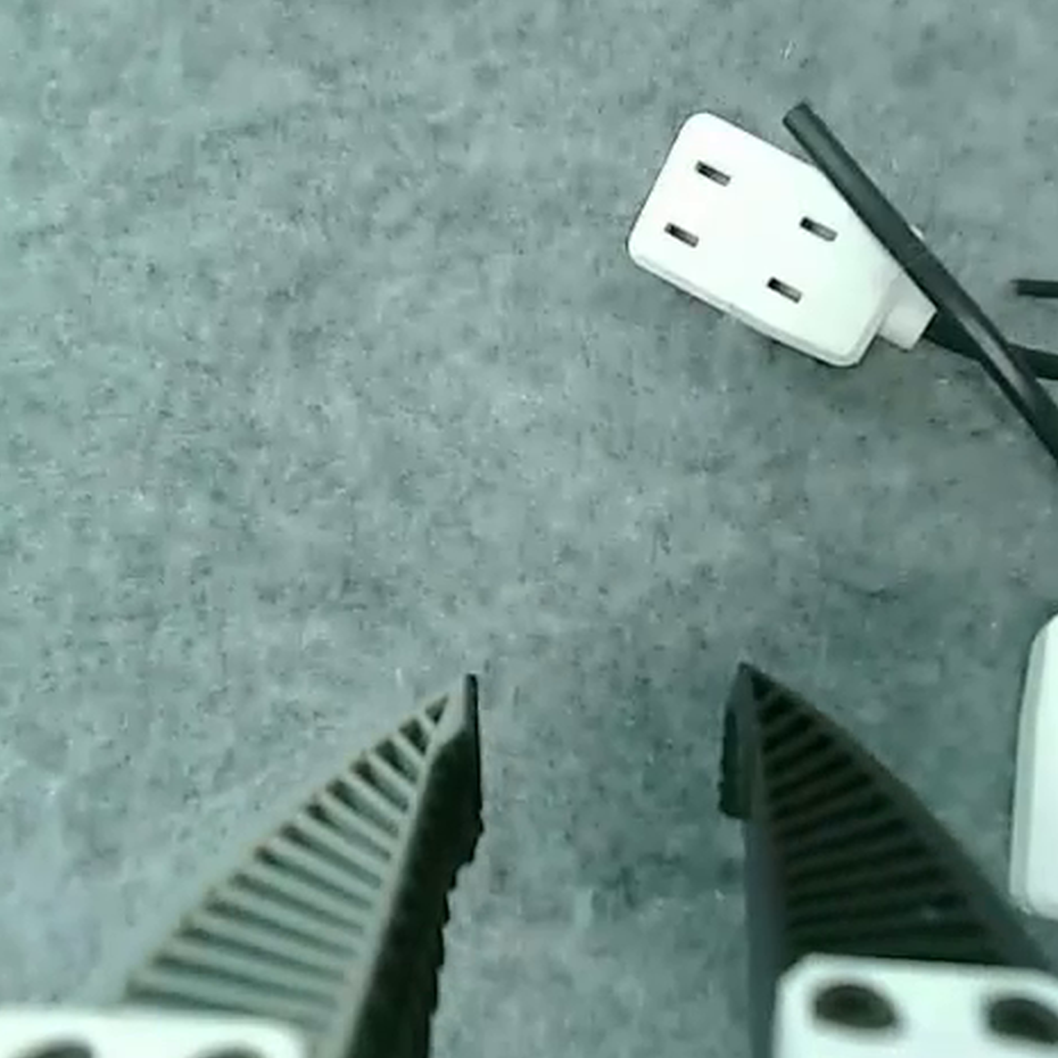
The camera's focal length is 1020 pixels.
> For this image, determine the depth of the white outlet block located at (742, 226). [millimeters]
187 millimeters
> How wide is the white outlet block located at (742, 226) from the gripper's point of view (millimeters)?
27 millimeters
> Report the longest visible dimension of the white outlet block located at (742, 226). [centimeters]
5.6 centimeters
